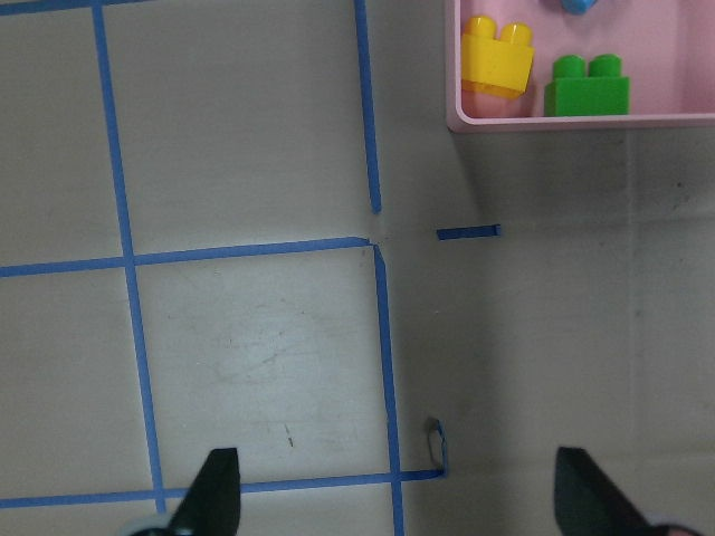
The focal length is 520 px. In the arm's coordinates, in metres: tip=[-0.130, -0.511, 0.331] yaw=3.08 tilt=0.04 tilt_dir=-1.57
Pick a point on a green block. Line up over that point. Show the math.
Green block: at (574, 94)
Where the gripper would land: (377, 303)
Offset right in the picture ≈ 0.173 m
Offset up in the picture ≈ 0.184 m
Picture right, in the arm's axes = (cos(yaw), sin(yaw)) = (cos(3.08), sin(3.08)) = (-0.998, 0.062)
Picture up, in the arm's axes = (-sin(yaw), cos(yaw)) = (-0.062, -0.998)
Move = offset right × picture right + offset up × picture up = 0.173 × (-0.998, 0.062) + 0.184 × (-0.062, -0.998) = (-0.184, -0.173) m
New position = tip + move = (-0.130, -0.511) + (-0.184, -0.173) = (-0.314, -0.684) m
Distance to move = √((-0.184)² + (-0.173)²) = 0.253 m
Lined up already (within 0.02 m)? 0.253 ≥ 0.02, so no
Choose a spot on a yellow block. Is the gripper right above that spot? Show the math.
Yellow block: at (495, 64)
Where the gripper would land: (377, 303)
Offset right in the picture ≈ 0.105 m
Offset up in the picture ≈ 0.211 m
Picture right, in the arm's axes = (cos(yaw), sin(yaw)) = (cos(3.08), sin(3.08)) = (-0.998, 0.062)
Picture up, in the arm's axes = (-sin(yaw), cos(yaw)) = (-0.062, -0.998)
Move = offset right × picture right + offset up × picture up = 0.105 × (-0.998, 0.062) + 0.211 × (-0.062, -0.998) = (-0.118, -0.204) m
New position = tip + move = (-0.130, -0.511) + (-0.118, -0.204) = (-0.248, -0.715) m
Distance to move = √((-0.118)² + (-0.204)²) = 0.236 m
Lined up (within 0.02 m)? 0.236 ≥ 0.02, so no
